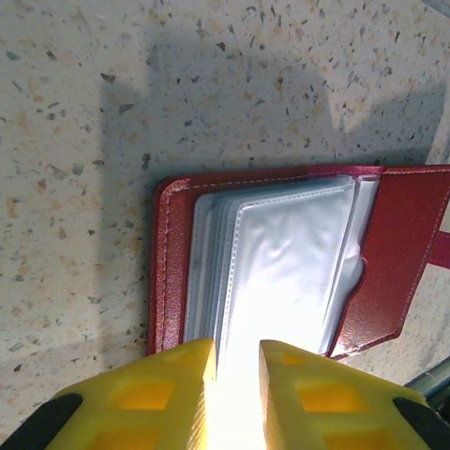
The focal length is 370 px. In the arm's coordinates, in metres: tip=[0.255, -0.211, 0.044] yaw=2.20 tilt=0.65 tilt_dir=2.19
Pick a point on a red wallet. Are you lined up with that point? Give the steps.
Red wallet: at (405, 239)
Spot straight below the gripper: (185, 305)
Offset right in the image ≈ 0.121 m
Offset up in the image ≈ -0.016 m, ignoring height (the point only appears above the landing spot because of the viewpoint)
Image right, in the arm's axes = (cos(yaw), sin(yaw)) = (cos(2.20), sin(2.20)) = (-0.589, 0.808)
Image up, in the arm's axes = (-sin(yaw), cos(yaw)) = (-0.808, -0.589)
Move = offset right × image right + offset up × image up = 0.121 × (-0.589, 0.808) + (-0.016) × (-0.808, -0.589) = (-0.058, 0.107) m
New position = tip + move = (0.255, -0.211) + (-0.058, 0.107) = (0.197, -0.104) m
Distance to move = √((-0.058)² + 0.107²) = 0.122 m
Lined up (within 0.02 m)? 0.122 ≥ 0.02, so no
